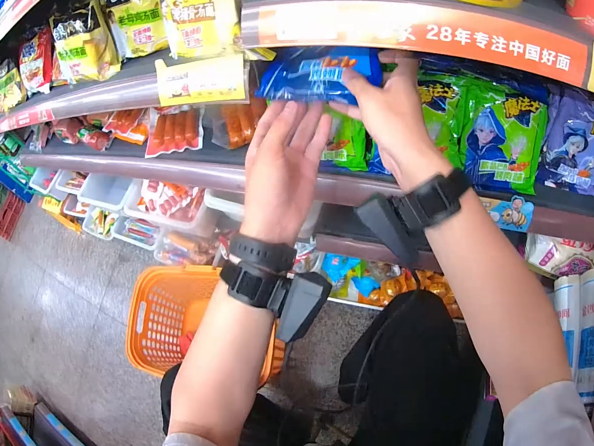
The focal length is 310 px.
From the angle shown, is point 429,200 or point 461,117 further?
point 461,117

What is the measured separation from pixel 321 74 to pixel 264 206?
16.0 cm

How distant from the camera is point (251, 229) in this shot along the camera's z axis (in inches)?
11.14

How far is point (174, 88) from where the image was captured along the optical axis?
33.9 centimetres

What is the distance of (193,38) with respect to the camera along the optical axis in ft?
0.961

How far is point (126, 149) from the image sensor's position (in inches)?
24.06

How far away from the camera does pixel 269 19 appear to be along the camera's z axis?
0.754 feet

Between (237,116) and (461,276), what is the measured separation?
428 millimetres

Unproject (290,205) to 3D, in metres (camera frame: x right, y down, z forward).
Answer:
(-0.006, -0.017, 0.288)

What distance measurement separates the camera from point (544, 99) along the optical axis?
293 mm

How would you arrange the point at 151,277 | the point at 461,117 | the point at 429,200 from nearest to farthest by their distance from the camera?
the point at 429,200
the point at 461,117
the point at 151,277

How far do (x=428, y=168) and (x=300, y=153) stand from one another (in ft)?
0.488

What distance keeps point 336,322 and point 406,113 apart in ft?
2.578

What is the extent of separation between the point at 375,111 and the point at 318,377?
2.720 feet

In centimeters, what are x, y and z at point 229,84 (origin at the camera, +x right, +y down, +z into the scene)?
(-7.8, -15.4, 31.5)

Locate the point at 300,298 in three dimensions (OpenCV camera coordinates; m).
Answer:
(0.003, 0.067, 0.269)

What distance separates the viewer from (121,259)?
3.954 ft

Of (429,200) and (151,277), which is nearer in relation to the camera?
(429,200)

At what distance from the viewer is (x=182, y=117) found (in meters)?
0.558

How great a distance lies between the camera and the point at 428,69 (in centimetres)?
33.2

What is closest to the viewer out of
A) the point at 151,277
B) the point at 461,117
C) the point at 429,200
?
the point at 429,200

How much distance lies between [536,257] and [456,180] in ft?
1.420
